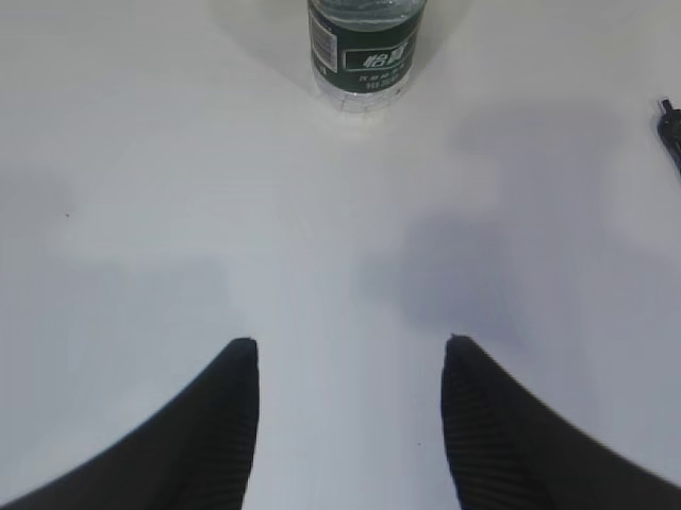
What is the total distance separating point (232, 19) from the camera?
346 millimetres

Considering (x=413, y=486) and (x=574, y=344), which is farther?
(x=574, y=344)

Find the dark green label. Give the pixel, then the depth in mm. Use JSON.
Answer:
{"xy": [362, 48], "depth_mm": 261}

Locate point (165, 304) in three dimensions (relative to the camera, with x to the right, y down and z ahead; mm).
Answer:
(-98, 37, 293)

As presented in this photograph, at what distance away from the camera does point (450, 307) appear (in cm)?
29.3

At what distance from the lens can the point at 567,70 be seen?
337mm

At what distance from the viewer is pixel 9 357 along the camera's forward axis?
285mm

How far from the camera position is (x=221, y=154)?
1.047 feet

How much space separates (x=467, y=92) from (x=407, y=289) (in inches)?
5.24

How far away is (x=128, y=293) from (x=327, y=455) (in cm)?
14.0

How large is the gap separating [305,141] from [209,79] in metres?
0.076

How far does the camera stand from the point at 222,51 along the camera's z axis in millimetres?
340

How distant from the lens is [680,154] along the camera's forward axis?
317 mm

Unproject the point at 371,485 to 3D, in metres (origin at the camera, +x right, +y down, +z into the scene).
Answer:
(0.016, 0.126, 0.267)

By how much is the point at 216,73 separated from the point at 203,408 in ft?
0.942

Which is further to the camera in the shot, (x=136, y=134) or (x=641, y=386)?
(x=136, y=134)

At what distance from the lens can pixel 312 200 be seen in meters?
0.311

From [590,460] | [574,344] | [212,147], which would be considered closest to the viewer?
[590,460]
